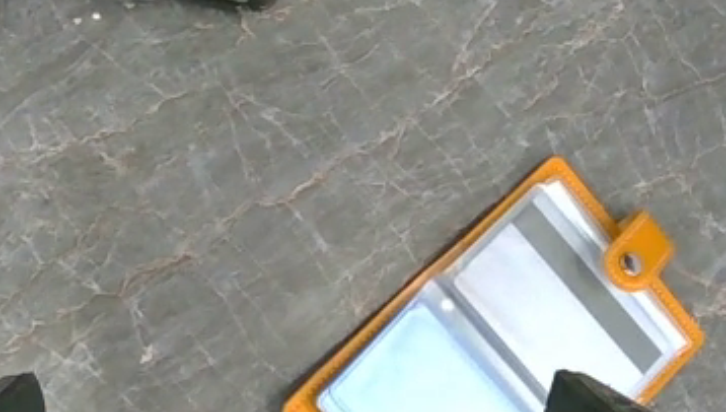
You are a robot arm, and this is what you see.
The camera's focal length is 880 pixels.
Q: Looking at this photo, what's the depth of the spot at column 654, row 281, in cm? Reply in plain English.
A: The estimated depth of the spot at column 654, row 281 from the camera is 37.7 cm.
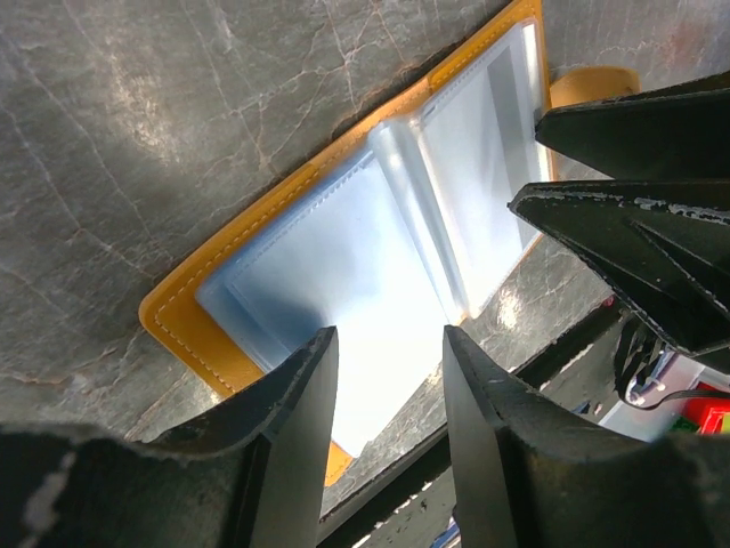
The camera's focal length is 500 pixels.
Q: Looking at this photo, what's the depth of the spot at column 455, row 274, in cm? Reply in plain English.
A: The estimated depth of the spot at column 455, row 274 from the camera is 18.2 cm.
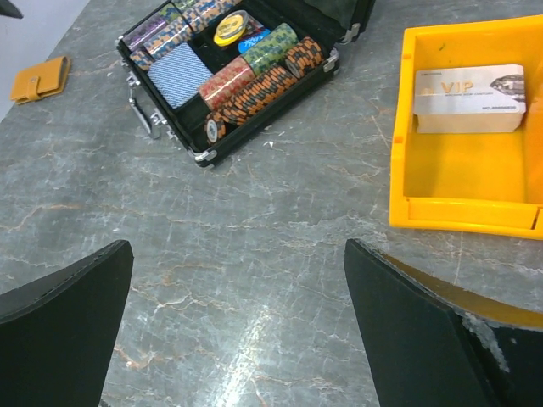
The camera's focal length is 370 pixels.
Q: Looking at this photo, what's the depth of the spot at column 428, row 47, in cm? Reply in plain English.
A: The estimated depth of the spot at column 428, row 47 from the camera is 35.6 cm.
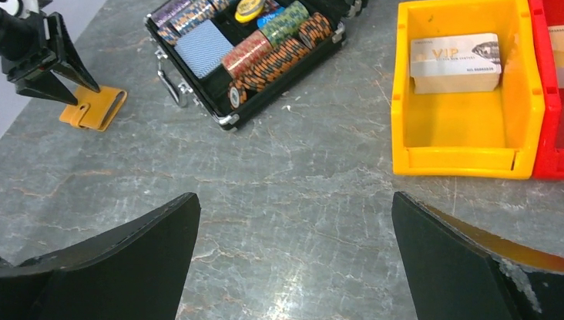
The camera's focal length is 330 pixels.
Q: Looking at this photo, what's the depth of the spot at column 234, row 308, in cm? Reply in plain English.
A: The estimated depth of the spot at column 234, row 308 from the camera is 34.8 cm.
